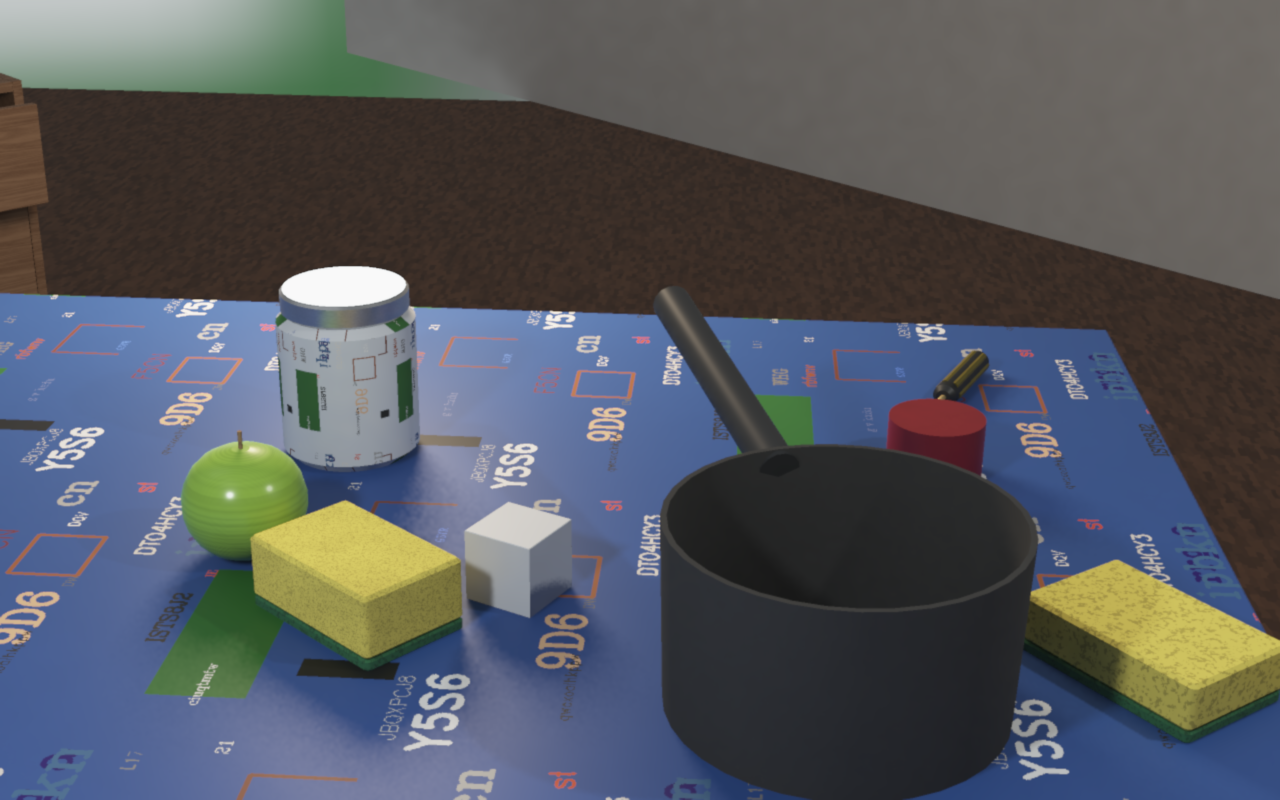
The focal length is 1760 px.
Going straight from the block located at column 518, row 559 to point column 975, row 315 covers 286.0 centimeters.
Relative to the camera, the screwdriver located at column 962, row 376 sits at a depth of 117.8 centimeters.
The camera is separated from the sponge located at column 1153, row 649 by 82.0 centimeters.
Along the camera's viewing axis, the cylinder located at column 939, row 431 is 103.6 centimeters out.
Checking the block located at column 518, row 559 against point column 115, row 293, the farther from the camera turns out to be point column 115, row 293.
